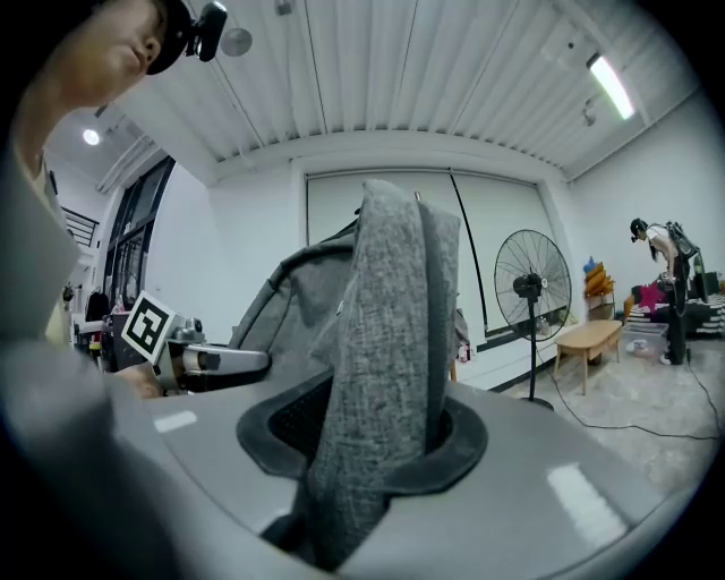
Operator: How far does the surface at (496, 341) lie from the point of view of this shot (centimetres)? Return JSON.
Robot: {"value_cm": 158}
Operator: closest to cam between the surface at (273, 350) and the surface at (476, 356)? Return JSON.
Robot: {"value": "surface at (273, 350)"}
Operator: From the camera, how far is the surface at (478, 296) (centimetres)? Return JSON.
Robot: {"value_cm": 159}
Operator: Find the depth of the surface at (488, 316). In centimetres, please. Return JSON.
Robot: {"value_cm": 156}
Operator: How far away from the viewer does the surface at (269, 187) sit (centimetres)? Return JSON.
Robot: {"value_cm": 154}
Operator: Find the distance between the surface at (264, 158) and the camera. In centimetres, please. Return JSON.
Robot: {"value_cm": 149}
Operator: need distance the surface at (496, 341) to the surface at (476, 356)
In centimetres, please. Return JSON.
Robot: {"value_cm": 40}
